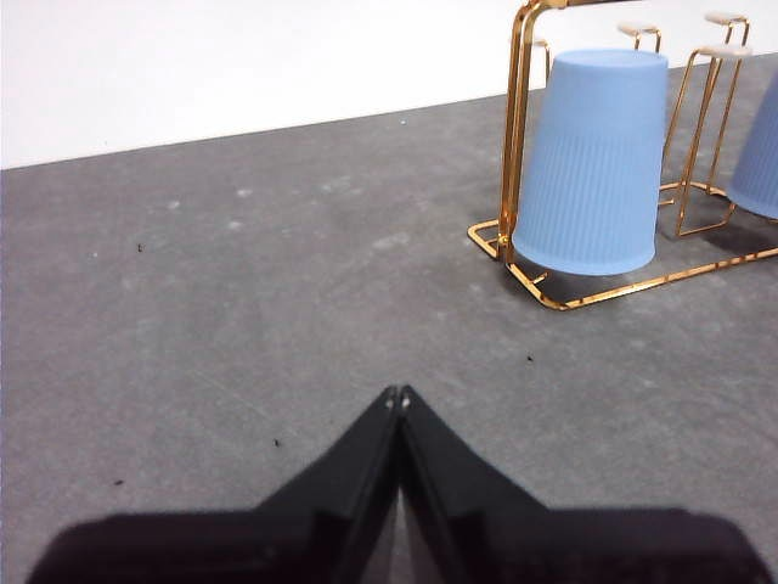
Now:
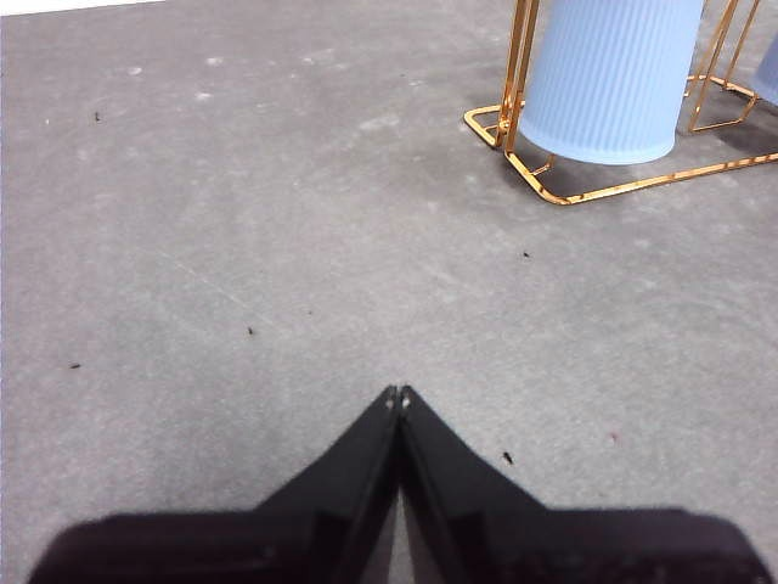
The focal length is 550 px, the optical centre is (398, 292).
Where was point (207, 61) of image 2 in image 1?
[237, 193]
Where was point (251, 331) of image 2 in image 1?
[277, 443]
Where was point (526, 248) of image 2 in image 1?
[530, 353]
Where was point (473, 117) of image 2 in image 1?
[476, 232]
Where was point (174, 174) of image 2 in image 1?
[208, 297]
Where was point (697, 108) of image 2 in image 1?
[681, 214]
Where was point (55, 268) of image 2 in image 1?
[102, 390]
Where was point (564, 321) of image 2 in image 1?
[569, 423]
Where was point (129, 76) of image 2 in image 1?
[168, 209]
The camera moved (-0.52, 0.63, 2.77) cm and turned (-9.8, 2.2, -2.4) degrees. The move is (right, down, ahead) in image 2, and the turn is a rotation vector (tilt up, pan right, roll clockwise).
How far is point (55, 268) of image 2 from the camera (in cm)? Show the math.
In image 1: (102, 390)
Lens distortion: small
Corrected for the turn = (102, 390) rotated by (9.8, -2.2, 2.4) degrees = (77, 283)
Parallax in x = 77 - 55 = 22 px
Pixels from centre = 77 - 398 = -321 px
Depth = (focal length * move right - pixels from centre * move ahead) / parallax = (550 * (-0.52) - (-321) * 2.77) / 22 = (-286 - (-889.17)) / 22 = 603.17 / 22 = 27.4 cm
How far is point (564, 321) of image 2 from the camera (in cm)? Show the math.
In image 1: (569, 423)
Lens distortion: small
Corrected for the turn = (569, 423) rotated by (9.8, -2.2, 2.4) degrees = (538, 332)
Parallax in x = 538 - 564 = -26 px
Pixels from centre = 538 - 398 = 140 px
Depth = (focal length * move right - pixels from centre * move ahead) / parallax = (550 * (-0.52) - 140 * 2.77) / (-26) = (-286 - 387.8) / (-26) = -673.8 / (-26) = 25.9 cm
